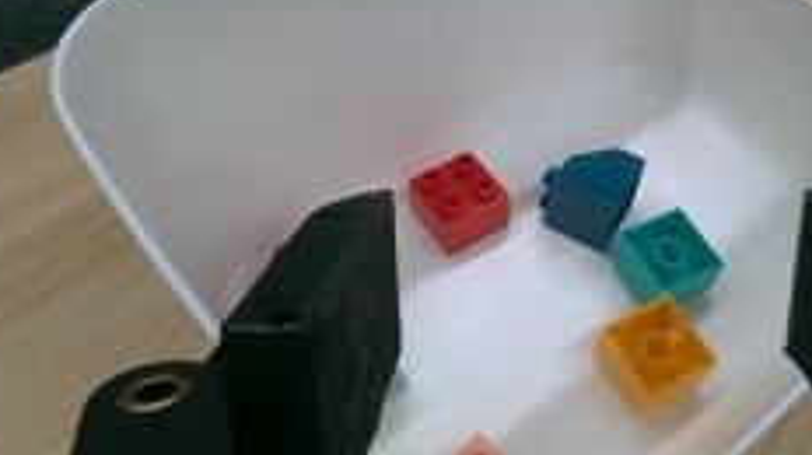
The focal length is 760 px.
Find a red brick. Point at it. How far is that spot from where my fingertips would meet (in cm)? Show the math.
Where the fingertips would meet: pixel (587, 258), depth ≈ 11.4 cm
Red brick: pixel (460, 201), depth ≈ 30.6 cm
Ahead = object depth − fingertip depth = 30.6 − 11.4 = 19.2 cm
Right of the fingertips ≈ -3.5 cm
Down from the fingertips ≈ -1.0 cm
Distance = √(ahead² + right² + down²) = √(19.2² + (-3.5)² + (-1.0)²) = 19.5 cm
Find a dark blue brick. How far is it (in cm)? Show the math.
Pixel: (593, 194)
Edges: (565, 236), (609, 148)
Size in the image = √((609 − 565)² + (236 − 148)²) = 98 px
Actual size ≈ 4.1 cm
Distance from the camera = focal length × actual size ÷ size in the image = 760 × 4.1 ÷ 98 = 31.8 cm
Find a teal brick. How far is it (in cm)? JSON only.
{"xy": [666, 253], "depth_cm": 30.9}
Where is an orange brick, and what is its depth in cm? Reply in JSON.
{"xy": [656, 351], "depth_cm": 28.3}
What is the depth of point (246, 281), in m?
0.29
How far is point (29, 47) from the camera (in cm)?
121.3
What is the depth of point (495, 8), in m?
0.30
